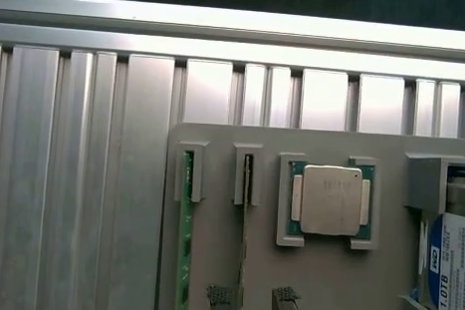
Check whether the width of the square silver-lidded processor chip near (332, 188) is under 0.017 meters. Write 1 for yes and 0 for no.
0

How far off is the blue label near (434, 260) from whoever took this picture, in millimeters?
The blue label near (434, 260) sits about 233 millimeters away.

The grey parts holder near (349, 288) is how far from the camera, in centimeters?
It's roughly 25.8 centimeters from the lens.

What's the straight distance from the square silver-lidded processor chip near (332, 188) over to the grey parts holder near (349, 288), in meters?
Looks like 0.070 meters.

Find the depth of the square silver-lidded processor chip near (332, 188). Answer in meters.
About 0.246 meters from the camera.

